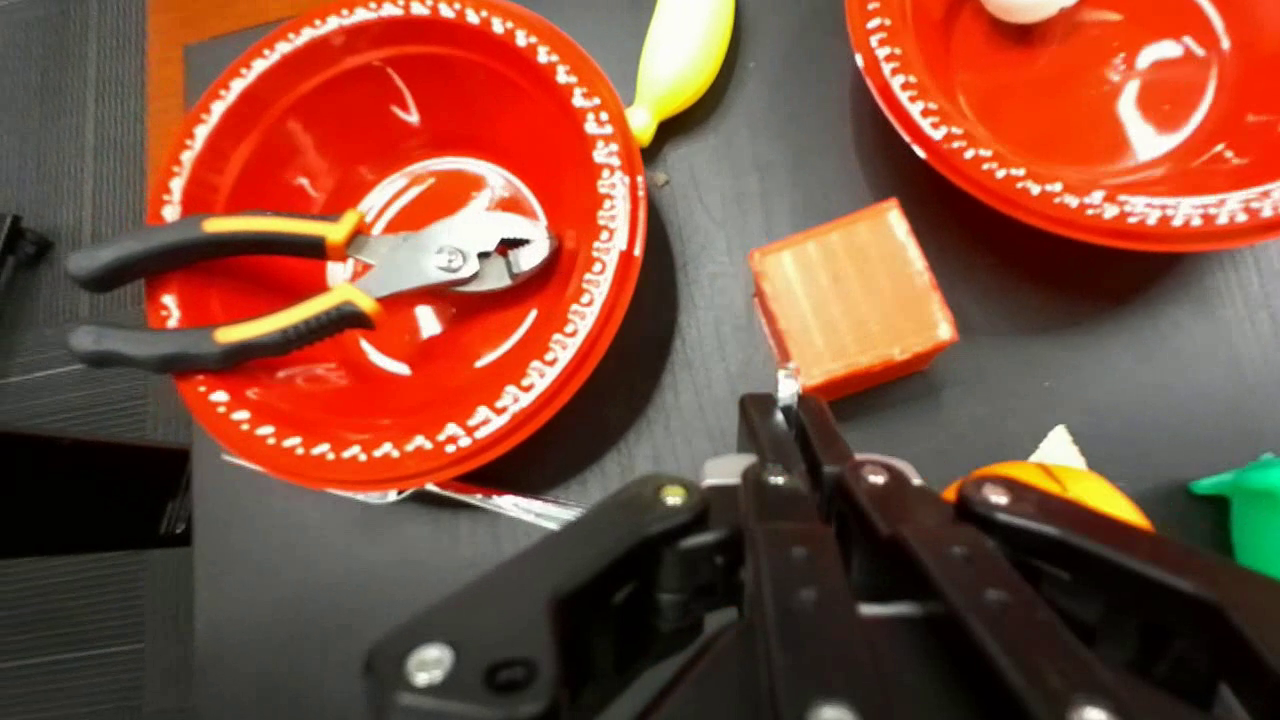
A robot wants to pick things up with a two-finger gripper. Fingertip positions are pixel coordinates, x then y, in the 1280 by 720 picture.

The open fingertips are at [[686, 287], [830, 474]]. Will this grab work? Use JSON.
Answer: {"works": false, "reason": "slips"}

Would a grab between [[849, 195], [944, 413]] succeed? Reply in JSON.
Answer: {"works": true}

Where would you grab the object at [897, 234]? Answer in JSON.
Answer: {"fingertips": [[730, 339], [951, 295]]}

